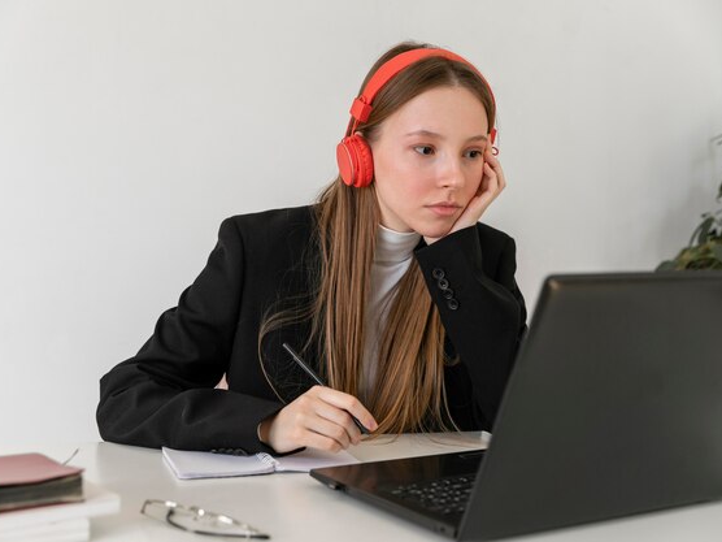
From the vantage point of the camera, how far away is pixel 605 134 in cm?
261

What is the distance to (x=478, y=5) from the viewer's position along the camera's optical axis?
7.76ft

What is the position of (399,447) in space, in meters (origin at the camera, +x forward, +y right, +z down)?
(1.36, 0.06, 0.28)

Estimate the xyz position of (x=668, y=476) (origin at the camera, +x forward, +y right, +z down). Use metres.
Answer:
(0.90, 0.32, 0.21)

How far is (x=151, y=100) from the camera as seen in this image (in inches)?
75.7

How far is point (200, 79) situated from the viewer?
1.98 metres

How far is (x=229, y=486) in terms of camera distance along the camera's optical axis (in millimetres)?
1049

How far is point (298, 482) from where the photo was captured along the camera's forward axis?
1.08 metres

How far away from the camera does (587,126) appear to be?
2.57 meters

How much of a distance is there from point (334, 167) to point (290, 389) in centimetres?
72

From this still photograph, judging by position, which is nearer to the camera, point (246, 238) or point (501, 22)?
point (246, 238)

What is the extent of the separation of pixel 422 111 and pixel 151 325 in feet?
2.76

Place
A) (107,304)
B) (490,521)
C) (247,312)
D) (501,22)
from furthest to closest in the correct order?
(501,22)
(107,304)
(247,312)
(490,521)

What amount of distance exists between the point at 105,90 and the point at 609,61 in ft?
4.96

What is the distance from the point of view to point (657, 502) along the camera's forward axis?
908 mm

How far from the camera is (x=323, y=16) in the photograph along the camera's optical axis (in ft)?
7.01

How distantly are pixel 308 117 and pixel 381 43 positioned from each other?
0.30 meters

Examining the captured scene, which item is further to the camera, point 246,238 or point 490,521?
point 246,238

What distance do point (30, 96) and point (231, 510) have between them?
1.20 metres

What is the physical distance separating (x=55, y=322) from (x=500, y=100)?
1322 millimetres

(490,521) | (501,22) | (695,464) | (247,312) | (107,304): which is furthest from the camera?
(501,22)

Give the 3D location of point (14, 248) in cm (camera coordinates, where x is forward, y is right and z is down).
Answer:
(182, -73, -5)

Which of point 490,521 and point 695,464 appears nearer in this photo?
point 490,521
